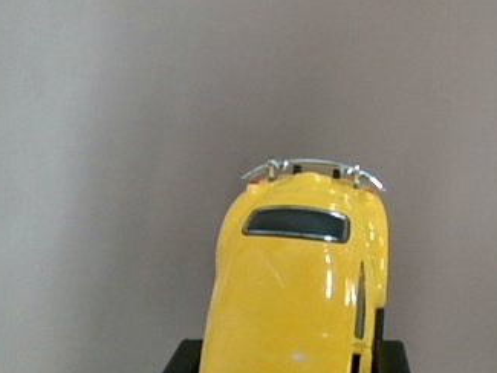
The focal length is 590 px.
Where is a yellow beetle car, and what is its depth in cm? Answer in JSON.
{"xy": [300, 283], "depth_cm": 13.8}
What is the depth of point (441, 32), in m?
0.416
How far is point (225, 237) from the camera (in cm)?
14.8
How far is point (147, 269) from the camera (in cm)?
35.4
